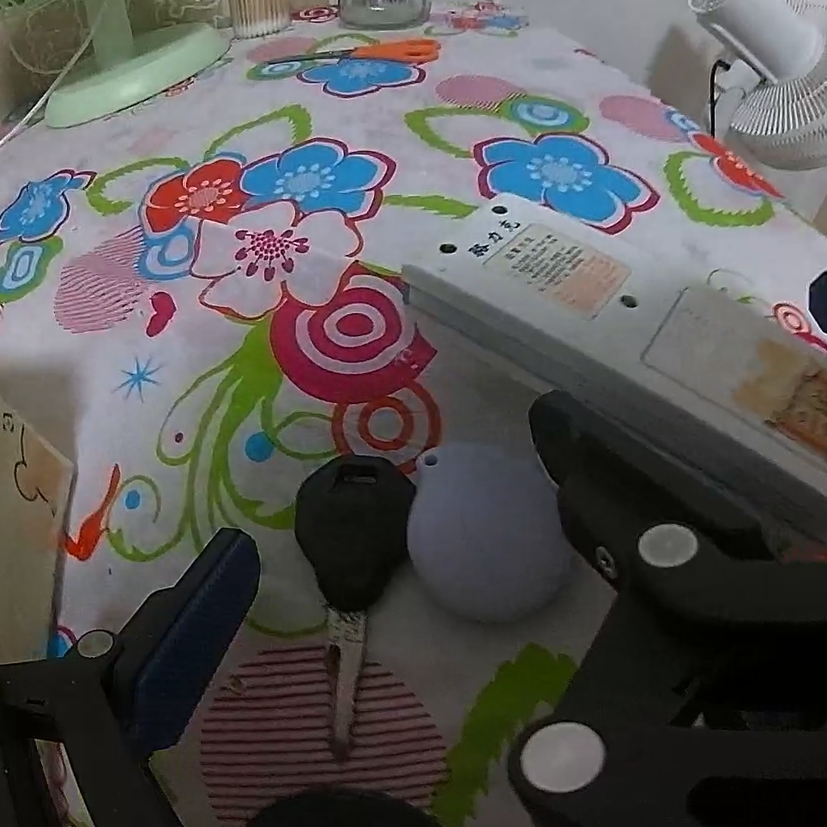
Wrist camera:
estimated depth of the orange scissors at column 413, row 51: 319 mm
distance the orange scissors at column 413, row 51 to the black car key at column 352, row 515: 332 mm
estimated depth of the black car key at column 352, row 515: 123 mm
